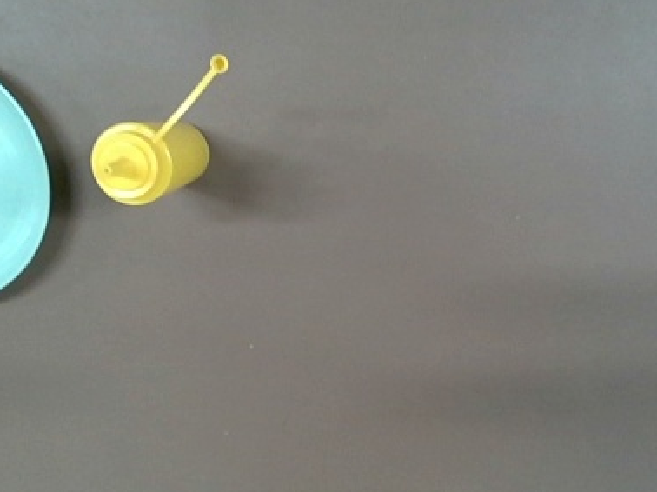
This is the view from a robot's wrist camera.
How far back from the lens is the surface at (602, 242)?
around 55 cm

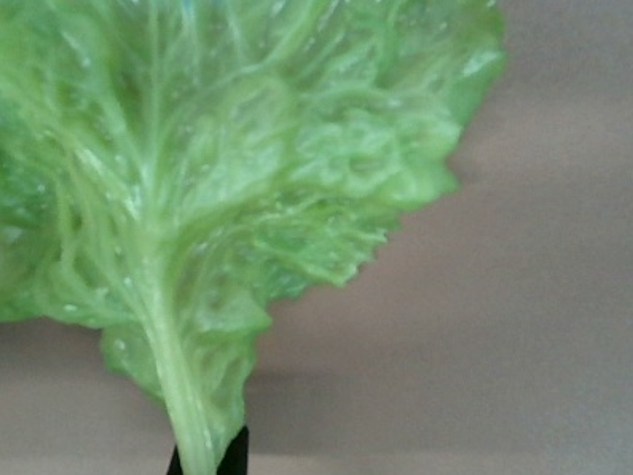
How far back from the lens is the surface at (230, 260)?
around 13 cm

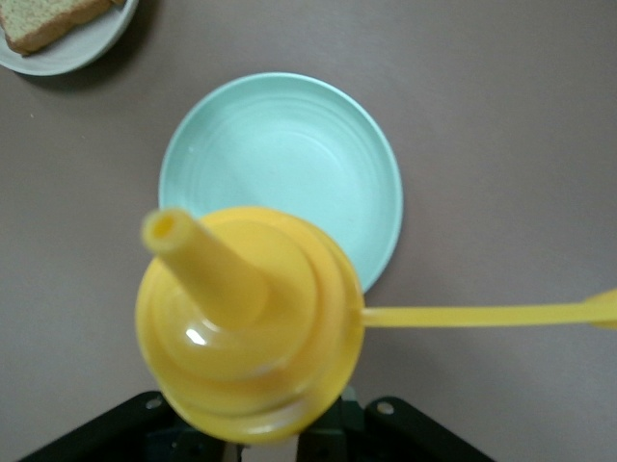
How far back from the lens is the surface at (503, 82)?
around 28 cm

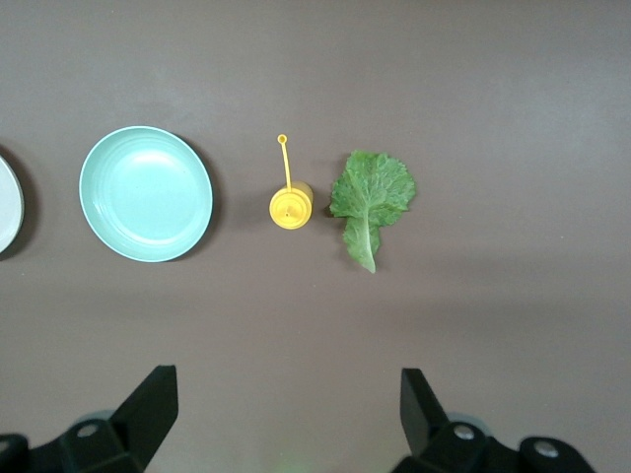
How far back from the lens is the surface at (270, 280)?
around 60 cm

